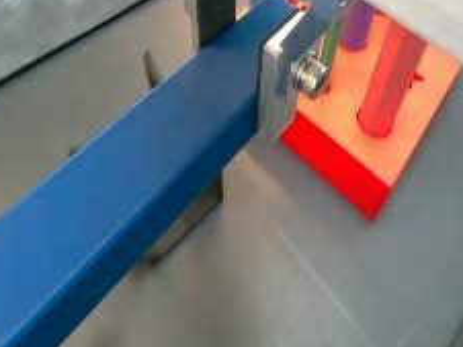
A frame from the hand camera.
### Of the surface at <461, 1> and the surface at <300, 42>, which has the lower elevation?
The surface at <300, 42>

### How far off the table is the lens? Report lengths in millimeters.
290mm

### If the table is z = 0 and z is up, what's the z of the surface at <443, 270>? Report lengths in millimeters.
0mm

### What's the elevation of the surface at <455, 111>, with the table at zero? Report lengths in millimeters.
0mm

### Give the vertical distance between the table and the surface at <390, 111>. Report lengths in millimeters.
76mm

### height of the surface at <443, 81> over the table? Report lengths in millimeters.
49mm

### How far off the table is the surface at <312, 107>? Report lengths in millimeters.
49mm

